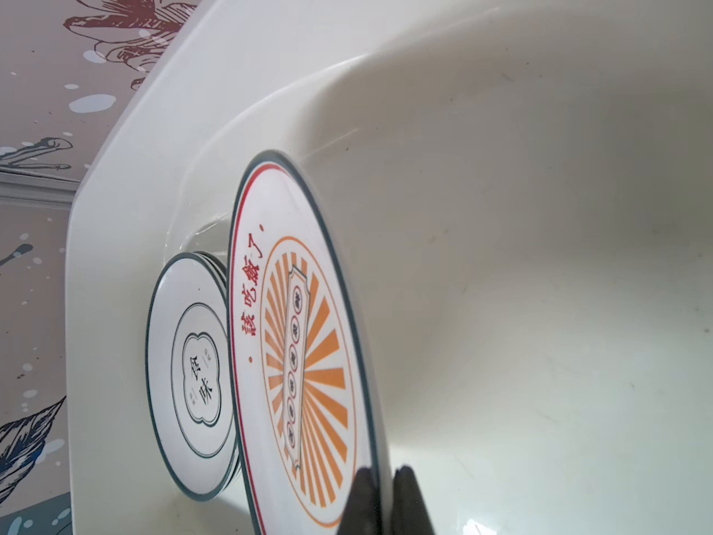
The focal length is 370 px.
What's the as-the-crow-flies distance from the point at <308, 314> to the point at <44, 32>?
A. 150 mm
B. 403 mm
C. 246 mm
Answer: B
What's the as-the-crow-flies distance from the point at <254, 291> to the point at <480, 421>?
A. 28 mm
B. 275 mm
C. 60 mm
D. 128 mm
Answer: D
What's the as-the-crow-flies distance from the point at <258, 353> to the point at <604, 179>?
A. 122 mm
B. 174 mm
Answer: B
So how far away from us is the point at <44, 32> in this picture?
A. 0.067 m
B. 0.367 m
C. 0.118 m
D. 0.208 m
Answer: B
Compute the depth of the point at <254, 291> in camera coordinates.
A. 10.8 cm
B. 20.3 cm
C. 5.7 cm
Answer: B
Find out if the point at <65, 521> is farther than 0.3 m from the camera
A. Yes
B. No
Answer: A
